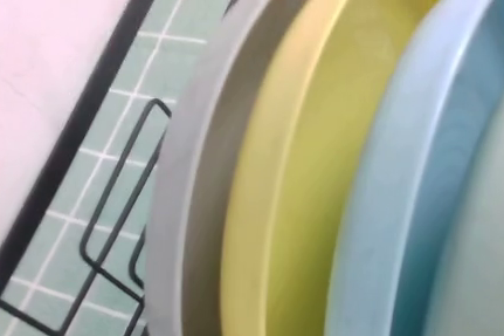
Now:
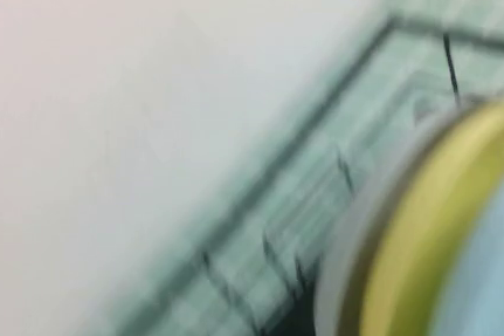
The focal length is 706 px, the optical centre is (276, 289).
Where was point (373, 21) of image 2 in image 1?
out of view
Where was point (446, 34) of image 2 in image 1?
out of view
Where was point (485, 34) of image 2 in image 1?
out of view
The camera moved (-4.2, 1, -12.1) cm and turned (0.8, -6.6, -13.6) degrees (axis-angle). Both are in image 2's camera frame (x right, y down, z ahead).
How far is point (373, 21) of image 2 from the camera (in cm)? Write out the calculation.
In image 1: out of view, so can't triangulate
Estimated depth ~ 65.0 cm
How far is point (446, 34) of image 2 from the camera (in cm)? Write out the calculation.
In image 1: out of view, so can't triangulate
Estimated depth ~ 60.7 cm
